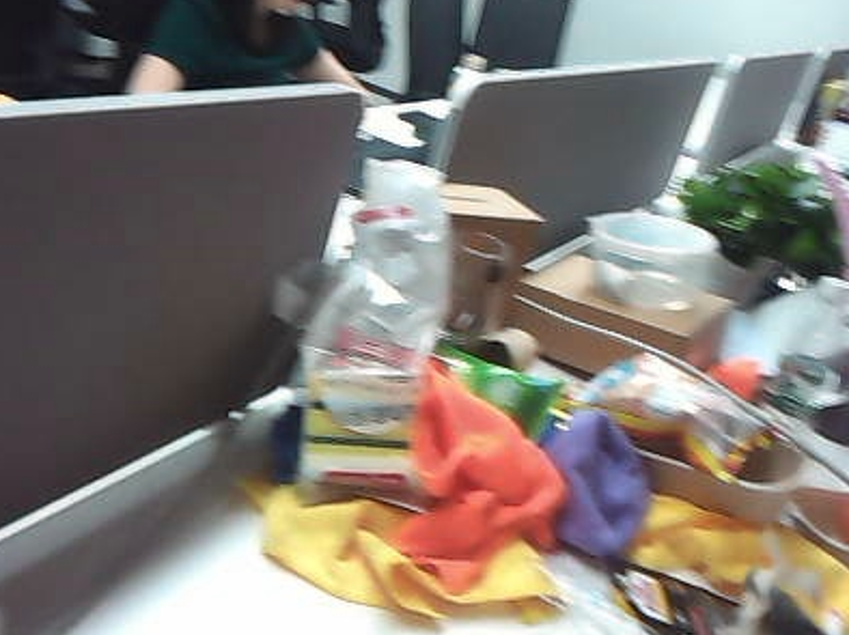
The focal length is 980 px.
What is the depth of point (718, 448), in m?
0.911
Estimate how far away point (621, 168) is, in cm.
170.3
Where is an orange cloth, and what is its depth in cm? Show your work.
Position in the image: (494, 485)
Endpoints: (458, 593), (501, 411)
Span in the image = sqrt((501 - 458)**2 + (593 - 411)**2) = 187 px
Actual span ~ 15.8 cm
Distance = focal length * actual span / span in the image = 980 * 15.8 / 187 = 82.8 cm
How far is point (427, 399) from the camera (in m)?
0.841
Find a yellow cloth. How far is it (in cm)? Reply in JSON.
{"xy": [690, 539], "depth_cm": 89.3}
